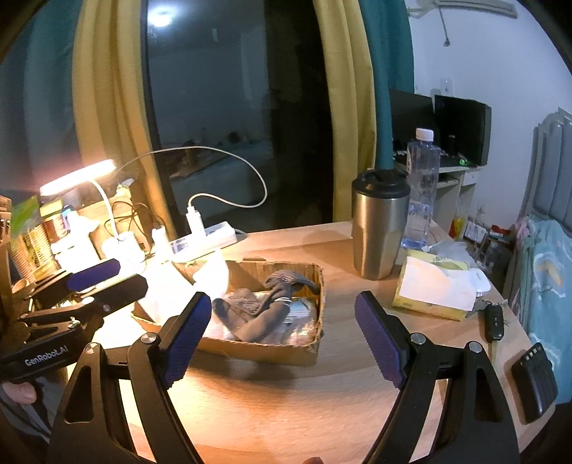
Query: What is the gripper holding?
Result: The gripper is open and isn't holding anything.
Query: whats closer to the camera the counter at (271, 403) or the spot at pixel (347, 190)
Result: counter at (271, 403)
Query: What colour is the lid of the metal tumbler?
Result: The tumbler's lid is black.
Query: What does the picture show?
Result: A black gripper is over a wooden table with a box of cloth and other items, a metal tumbler, a clear bottle, a tissue pack and a lit lamp, in front of a dark window with curtains.
